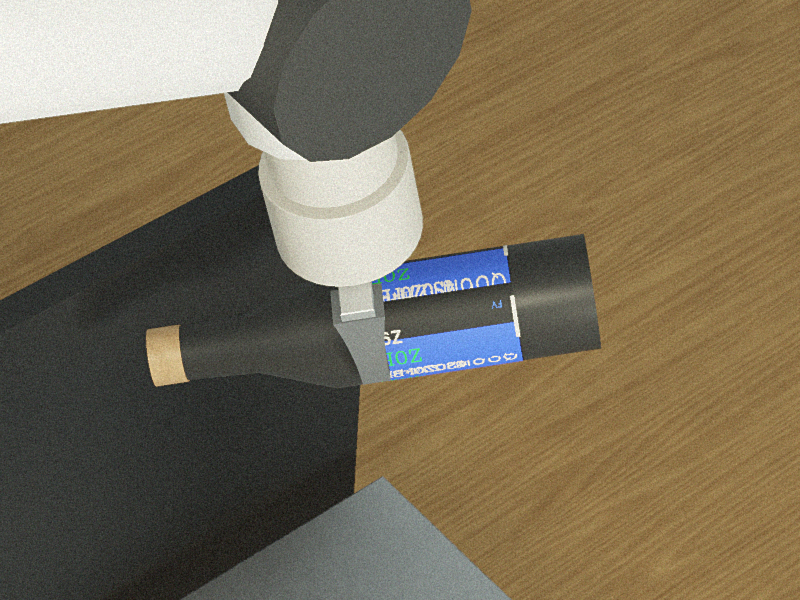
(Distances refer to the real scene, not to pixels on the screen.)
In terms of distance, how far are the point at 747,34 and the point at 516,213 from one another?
15.43 inches

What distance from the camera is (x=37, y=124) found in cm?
282.4

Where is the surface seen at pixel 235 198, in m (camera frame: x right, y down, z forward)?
(-0.090, -0.056, 1.494)

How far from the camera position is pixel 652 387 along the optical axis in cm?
261.3

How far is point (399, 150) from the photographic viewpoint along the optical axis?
1.312m

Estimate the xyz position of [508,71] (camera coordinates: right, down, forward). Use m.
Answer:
(0.116, -0.245, 2.917)

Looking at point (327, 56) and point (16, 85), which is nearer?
point (16, 85)

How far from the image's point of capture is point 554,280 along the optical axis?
4.516 ft

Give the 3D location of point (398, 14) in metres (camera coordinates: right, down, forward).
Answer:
(-0.001, -0.124, 1.183)

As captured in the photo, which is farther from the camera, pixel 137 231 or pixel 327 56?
pixel 137 231

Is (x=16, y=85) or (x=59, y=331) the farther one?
(x=59, y=331)

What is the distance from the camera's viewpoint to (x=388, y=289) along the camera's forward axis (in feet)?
4.543

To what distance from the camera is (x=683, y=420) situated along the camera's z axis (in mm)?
2585

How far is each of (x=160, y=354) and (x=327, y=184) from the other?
0.567ft

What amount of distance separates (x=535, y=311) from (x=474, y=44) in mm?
1593

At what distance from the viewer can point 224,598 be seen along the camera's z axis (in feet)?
5.322

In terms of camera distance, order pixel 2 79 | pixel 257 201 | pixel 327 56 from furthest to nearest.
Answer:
1. pixel 257 201
2. pixel 327 56
3. pixel 2 79

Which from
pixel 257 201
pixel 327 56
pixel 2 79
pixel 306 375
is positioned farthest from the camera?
pixel 257 201

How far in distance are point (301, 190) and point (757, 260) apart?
1509 millimetres

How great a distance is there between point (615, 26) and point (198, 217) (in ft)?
5.102

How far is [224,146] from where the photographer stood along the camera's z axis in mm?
2815

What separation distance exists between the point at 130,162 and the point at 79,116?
0.088 meters

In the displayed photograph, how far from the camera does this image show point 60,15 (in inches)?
42.13
